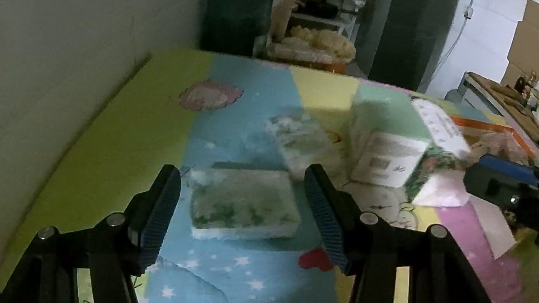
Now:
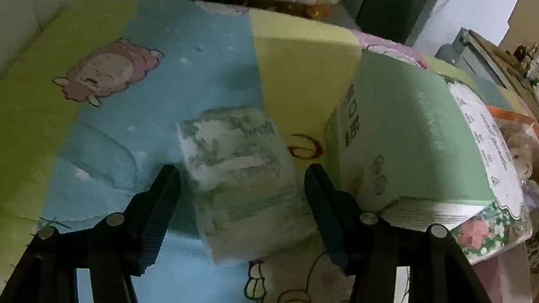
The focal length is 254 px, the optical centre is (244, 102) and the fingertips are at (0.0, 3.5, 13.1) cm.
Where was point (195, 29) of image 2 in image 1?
[257, 75]
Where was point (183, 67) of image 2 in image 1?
[257, 98]
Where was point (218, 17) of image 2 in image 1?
[270, 68]
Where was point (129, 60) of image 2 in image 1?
[221, 91]
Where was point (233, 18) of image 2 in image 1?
[280, 69]
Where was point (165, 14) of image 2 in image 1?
[235, 66]
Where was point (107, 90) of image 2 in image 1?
[213, 106]
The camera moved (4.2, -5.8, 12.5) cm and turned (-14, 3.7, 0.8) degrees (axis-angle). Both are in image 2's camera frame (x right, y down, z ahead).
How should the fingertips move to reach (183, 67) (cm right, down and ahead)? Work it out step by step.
In image 1: (257, 98)
Lens distortion: small
Corrected for the turn = (257, 98) rotated by (14, -3.7, -0.8) degrees = (240, 34)
Parallax in x = 240 - 183 = 57 px
Pixels from centre = 240 - 244 = -4 px
Depth = (focal length × move right - pixels from centre × move ahead) / parallax = (254 × 4.2 - (-4) × 12.5) / 57 = (1066.8 - (-50)) / 57 = 1116.8 / 57 = 19.6 cm
Right of the camera ≈ -4.9 cm
Down from the camera ≈ -2.8 cm
Offset = (right, down, depth) - fingertips = (-4.9, -2.8, 19.6) - (0.0, 3.5, 13.1) = (-4.9, -6.3, 6.5) cm
Between the fingers? no
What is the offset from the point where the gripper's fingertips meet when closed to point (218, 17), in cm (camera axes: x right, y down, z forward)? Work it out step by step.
In image 1: (270, 68)
Lens distortion: small
Corrected for the turn = (270, 68) rotated by (14, -3.7, -0.8) degrees = (254, 1)
Parallax in x = 254 - 218 = 36 px
Pixels from centre = 254 - 244 = 10 px
Depth = (focal length × move right - pixels from centre × move ahead) / parallax = (254 × 4.2 - 10 × 12.5) / 36 = (1066.8 - 125) / 36 = 941.8 / 36 = 26.2 cm
Right of the camera ≈ -2.8 cm
Down from the camera ≈ -9.2 cm
Offset = (right, down, depth) - fingertips = (-2.8, -9.2, 26.2) - (0.0, 3.5, 13.1) = (-2.8, -12.7, 13.1) cm
Between the fingers? no
